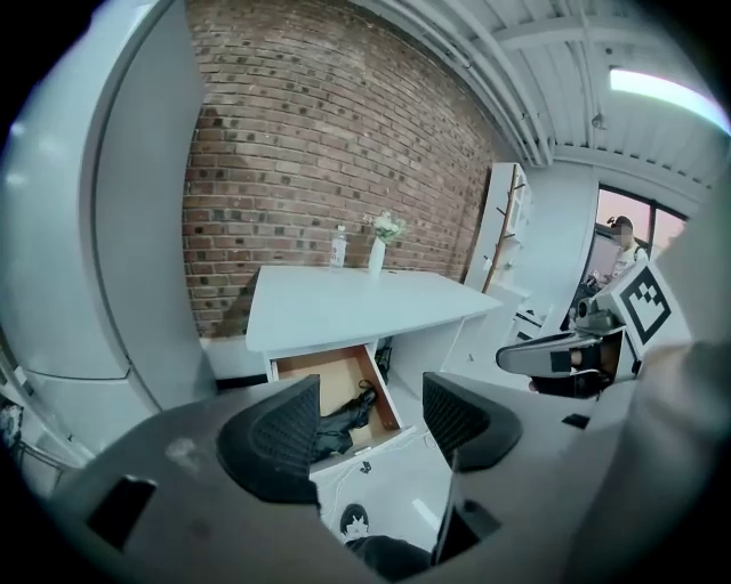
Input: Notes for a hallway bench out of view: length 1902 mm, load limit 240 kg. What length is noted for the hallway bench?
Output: The hallway bench's noted length is 1902 mm.
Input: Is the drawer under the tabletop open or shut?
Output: The drawer is open.
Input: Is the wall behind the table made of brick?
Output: Yes, the wall behind the table is brick.
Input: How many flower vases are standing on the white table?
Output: There is one vase on the table.
Input: Please compare the surface at (411, 384) and the spot at (339, 422) and say which is nearer to the camera.
Output: the spot at (339, 422)
